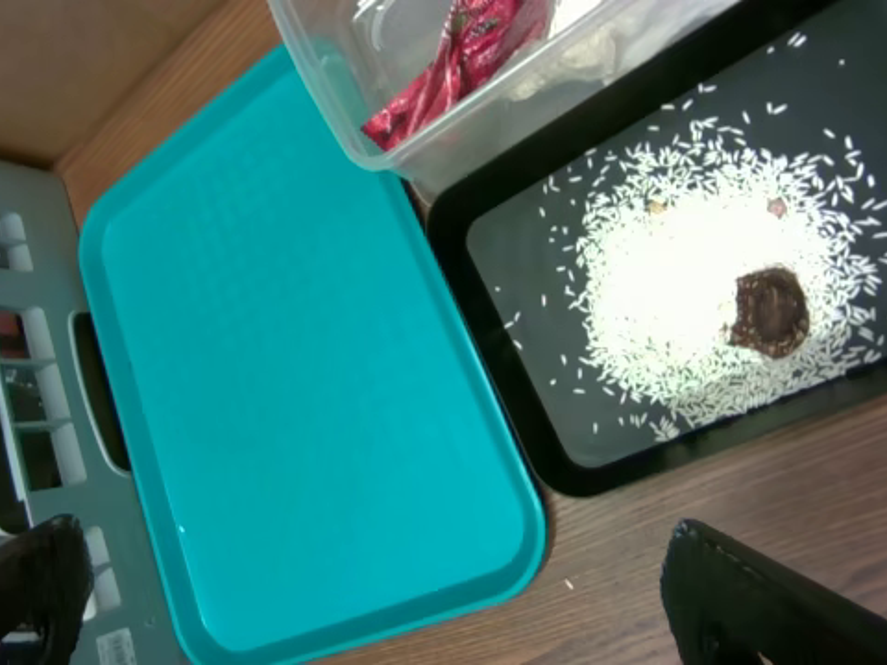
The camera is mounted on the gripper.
**Question:** Please state the horizontal and vertical adjustment that aligns the gripper's axis with the red wrapper. Report lengths in inches.
**Answer:** 1.8 inches to the right / 2.6 inches up

**Question:** The black tray at <496, 194>, left or right of the fingertips, and how much? Report lengths in inches.
**Answer:** 2.8 inches to the right

**Question:** Side of the teal tray at <344, 510> with respect to the end effector: left or right?
**Answer:** left

**Question:** What distance is the teal tray at <344, 510> from the camera at? Report lengths in inches.
**Answer:** ~16.1 inches

